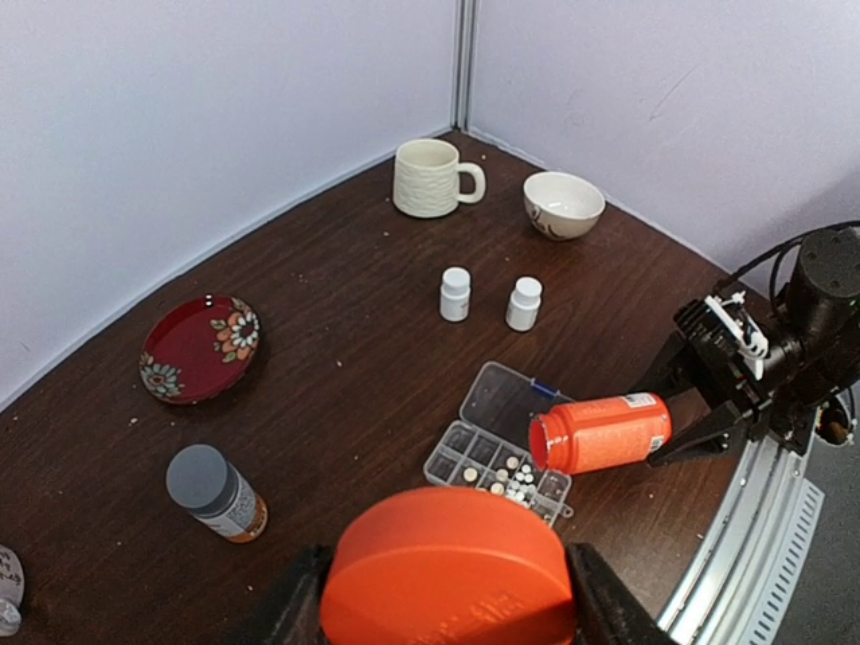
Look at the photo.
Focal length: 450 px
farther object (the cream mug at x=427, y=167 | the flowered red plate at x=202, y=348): cream mug
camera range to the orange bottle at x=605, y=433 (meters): 0.30
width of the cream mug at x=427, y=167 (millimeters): 129
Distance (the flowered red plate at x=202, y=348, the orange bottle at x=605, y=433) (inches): 17
